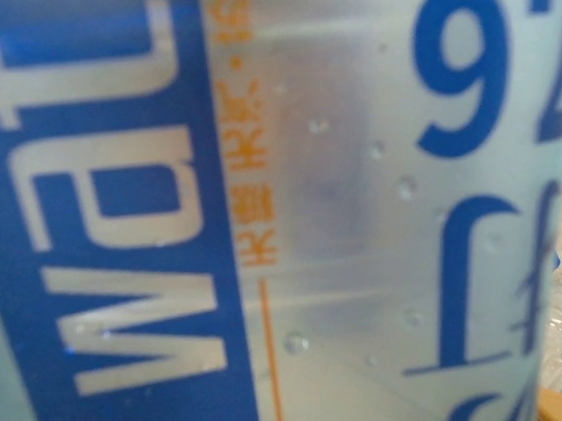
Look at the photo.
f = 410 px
Give me the range from the camera to point column 10, row 88.
A. 1.7 in
B. 2.8 in
Answer: A
distance camera point column 72, row 167
A. 1.8 in
B. 2.9 in
Answer: A
What's the distance to point column 465, row 399 from the camera position?
A. 1.4 in
B. 2.0 in
Answer: B
What's the depth to point column 103, row 247?
A. 3.7 in
B. 7.2 in
C. 14.0 in
D. 1.9 in
Answer: D
What's the distance between point column 341, row 119 and point column 362, row 205?
Answer: 0.4 in
What's the depth of point column 362, row 205 in this frame?
A. 3.3 in
B. 1.9 in
C. 1.1 in
D. 0.6 in
Answer: B
